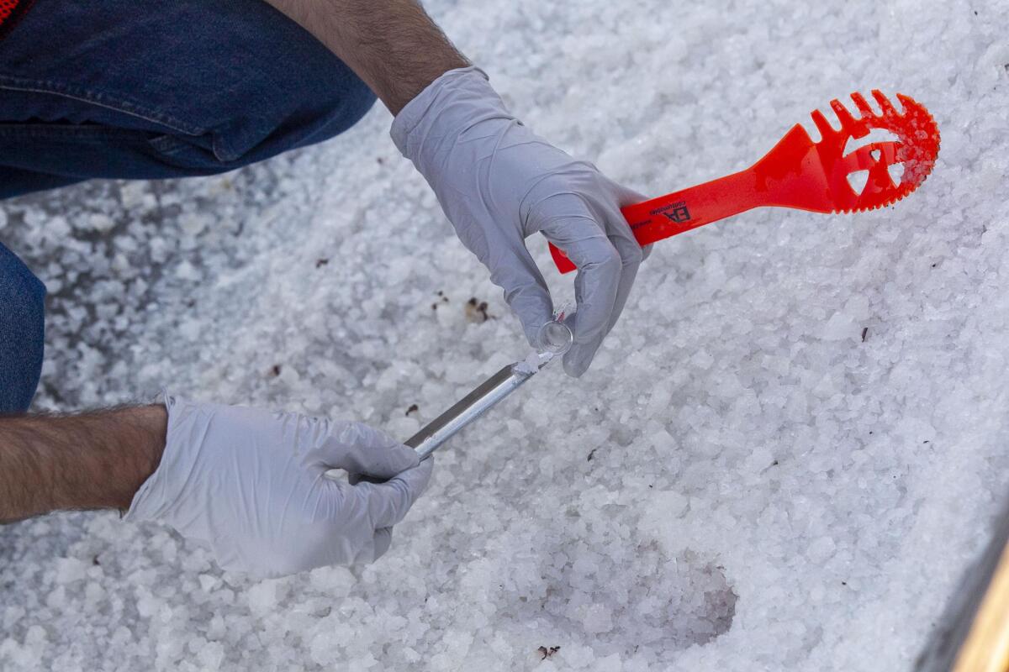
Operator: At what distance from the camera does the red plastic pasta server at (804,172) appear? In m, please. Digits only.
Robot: 0.911
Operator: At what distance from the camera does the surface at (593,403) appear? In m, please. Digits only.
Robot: 1.057
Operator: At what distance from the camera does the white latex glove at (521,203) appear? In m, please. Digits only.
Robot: 0.960
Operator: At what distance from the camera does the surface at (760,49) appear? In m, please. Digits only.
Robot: 1.137
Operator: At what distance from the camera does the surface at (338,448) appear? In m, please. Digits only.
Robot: 0.935
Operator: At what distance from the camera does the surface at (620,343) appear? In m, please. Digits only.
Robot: 1.071
